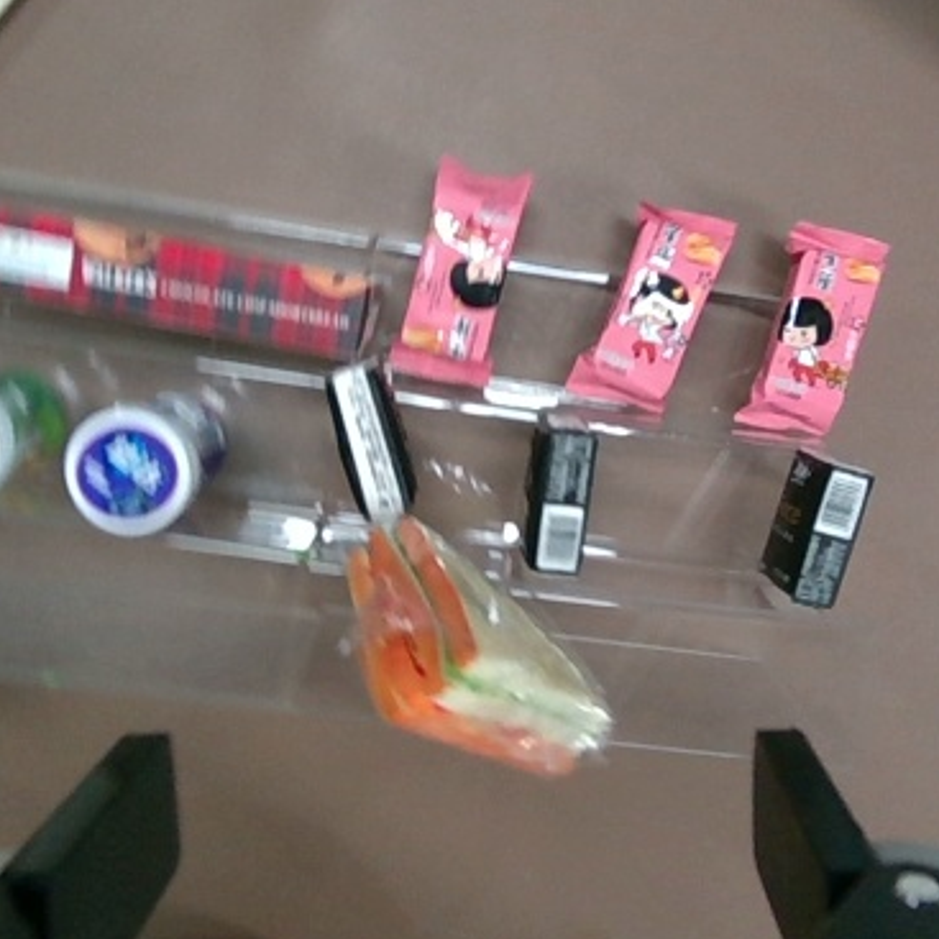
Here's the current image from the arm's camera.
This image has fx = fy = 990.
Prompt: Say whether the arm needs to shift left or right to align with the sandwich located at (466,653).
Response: Left.

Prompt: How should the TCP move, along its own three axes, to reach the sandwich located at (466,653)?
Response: Left by 18 mm, down by 72 mm, forward by 218 mm.

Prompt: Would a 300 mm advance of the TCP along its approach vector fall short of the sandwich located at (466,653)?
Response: Nope.

